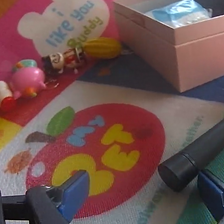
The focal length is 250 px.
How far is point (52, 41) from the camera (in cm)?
36.7
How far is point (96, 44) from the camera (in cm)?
33.9
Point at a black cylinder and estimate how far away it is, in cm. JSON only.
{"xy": [199, 153], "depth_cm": 16.0}
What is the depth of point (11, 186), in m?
0.19
